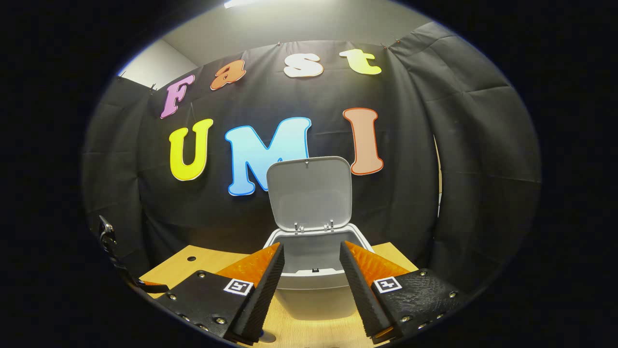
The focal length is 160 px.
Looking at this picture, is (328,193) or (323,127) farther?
(323,127)

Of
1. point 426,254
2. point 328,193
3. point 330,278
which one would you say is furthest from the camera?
point 426,254

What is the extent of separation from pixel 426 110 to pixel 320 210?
66.2cm

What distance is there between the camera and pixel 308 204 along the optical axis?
0.336 metres

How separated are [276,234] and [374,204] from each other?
0.425m

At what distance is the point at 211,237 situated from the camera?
0.575 m

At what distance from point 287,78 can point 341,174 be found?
0.581 metres

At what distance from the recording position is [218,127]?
549 millimetres

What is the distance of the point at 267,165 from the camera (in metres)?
0.537

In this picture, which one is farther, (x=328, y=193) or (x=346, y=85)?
(x=346, y=85)

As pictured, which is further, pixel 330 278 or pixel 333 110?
pixel 333 110

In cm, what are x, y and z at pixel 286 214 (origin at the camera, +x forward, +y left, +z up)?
(33.8, 5.2, -9.2)

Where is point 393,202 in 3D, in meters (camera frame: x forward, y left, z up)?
(0.585, -0.359, -0.118)

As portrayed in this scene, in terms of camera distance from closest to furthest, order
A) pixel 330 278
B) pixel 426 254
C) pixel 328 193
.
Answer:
pixel 330 278 < pixel 328 193 < pixel 426 254

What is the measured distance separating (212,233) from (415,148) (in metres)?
1.002

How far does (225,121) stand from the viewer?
55.0 centimetres

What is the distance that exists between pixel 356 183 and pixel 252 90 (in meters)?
0.639

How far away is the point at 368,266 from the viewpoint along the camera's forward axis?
0.291 feet

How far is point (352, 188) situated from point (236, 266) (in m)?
0.527

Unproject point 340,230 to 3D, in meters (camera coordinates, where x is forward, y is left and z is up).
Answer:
(0.336, -0.073, -0.138)

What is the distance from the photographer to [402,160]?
0.560 metres

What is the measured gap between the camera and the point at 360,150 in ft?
1.814

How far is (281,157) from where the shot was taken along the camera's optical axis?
53.6 cm
